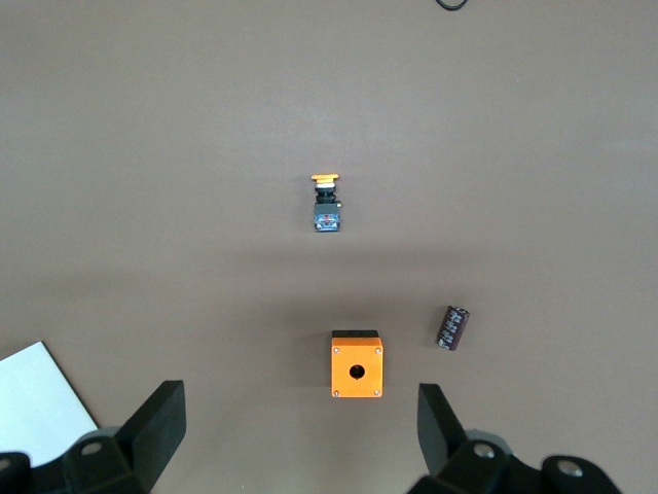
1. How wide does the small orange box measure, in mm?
71 millimetres
